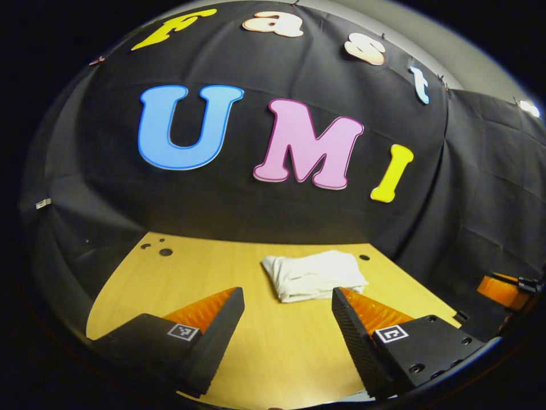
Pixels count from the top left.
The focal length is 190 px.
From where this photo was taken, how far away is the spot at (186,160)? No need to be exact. 465 mm.
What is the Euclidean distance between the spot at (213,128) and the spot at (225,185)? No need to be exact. 193 mm.
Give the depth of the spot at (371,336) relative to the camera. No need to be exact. 63 mm.
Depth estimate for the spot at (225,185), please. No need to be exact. 529 mm.
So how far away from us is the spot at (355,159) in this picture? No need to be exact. 554 mm.
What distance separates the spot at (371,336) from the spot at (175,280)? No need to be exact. 609 mm.
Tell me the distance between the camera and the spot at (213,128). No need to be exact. 447 mm.
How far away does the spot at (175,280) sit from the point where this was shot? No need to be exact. 495 mm.
